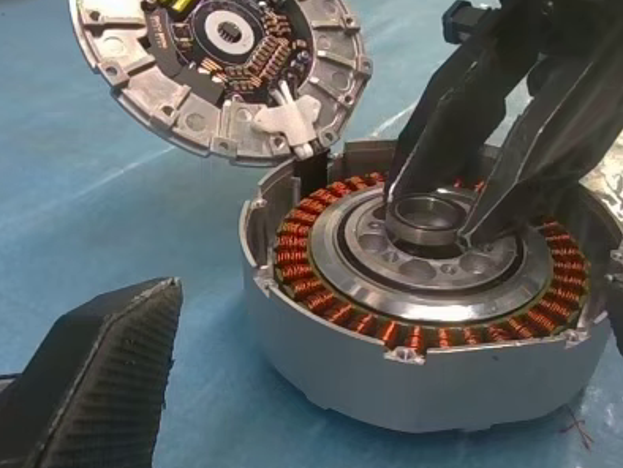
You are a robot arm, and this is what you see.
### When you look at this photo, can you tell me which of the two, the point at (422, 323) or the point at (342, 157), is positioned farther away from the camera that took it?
the point at (342, 157)

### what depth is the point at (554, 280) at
5.8 in

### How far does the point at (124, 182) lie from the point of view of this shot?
9.5 in

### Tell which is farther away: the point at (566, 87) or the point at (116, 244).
the point at (116, 244)

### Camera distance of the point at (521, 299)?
5.5 in

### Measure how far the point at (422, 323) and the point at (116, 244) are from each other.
4.6 in

